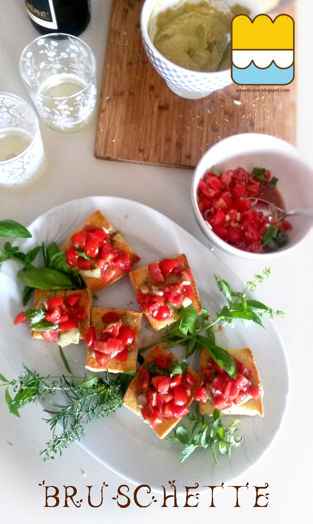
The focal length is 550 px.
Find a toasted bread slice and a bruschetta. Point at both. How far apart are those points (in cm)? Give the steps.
Toasted bread slice: pixel (133, 390), depth ~ 56.8 cm
Bruschetta: pixel (161, 391), depth ~ 55.4 cm
Offset across the image ~ 2.9 cm
Depth offset = 56.8 - 55.4 = 1.4 cm
Distance = sqrt(offset across the image**2 + depth offset**2) = sqrt(2.9**2 + 1.4**2) = 3.2 cm
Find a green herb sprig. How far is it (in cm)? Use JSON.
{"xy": [203, 325], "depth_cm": 58.5}
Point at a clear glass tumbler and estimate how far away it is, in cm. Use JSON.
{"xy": [60, 80], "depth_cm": 63.9}
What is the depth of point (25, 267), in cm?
57.1
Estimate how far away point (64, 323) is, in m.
0.565
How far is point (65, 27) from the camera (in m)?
0.622
